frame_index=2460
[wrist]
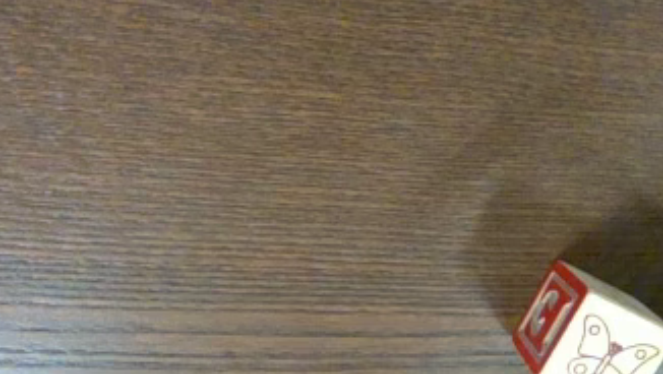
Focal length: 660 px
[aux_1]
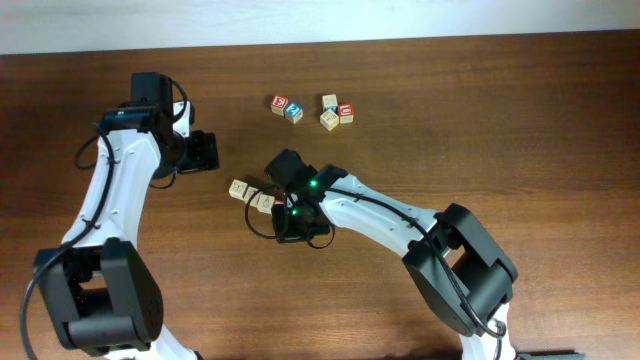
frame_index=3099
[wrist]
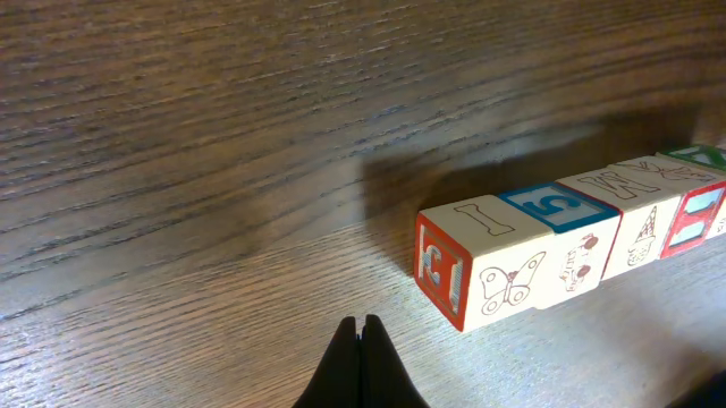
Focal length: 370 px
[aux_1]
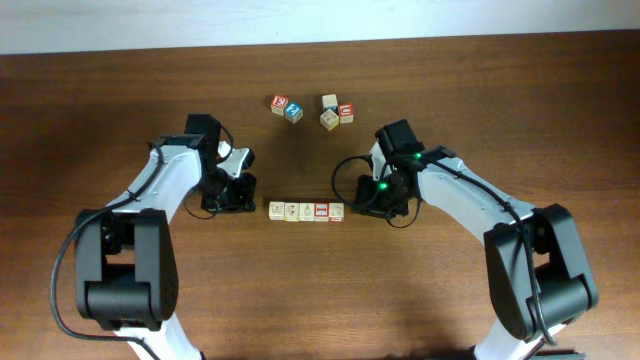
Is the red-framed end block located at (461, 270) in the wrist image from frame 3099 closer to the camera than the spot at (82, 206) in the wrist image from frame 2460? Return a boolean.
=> True
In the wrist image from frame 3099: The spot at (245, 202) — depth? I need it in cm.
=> 9.9 centimetres.
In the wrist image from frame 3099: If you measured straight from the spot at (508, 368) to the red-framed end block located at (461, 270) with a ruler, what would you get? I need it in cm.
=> 12.1 centimetres.
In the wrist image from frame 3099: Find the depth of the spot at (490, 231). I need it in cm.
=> 10.9 centimetres.
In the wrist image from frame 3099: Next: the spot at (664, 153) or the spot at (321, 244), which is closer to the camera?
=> The spot at (321, 244).
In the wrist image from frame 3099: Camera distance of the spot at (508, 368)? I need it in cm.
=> 19.2 centimetres.
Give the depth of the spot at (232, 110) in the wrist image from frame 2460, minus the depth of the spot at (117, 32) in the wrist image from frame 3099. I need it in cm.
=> 12.2 centimetres.
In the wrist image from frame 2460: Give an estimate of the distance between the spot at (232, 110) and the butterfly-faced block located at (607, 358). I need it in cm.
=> 12.7 centimetres.
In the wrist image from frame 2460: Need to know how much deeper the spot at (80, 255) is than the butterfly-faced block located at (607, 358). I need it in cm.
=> 3.0 centimetres.
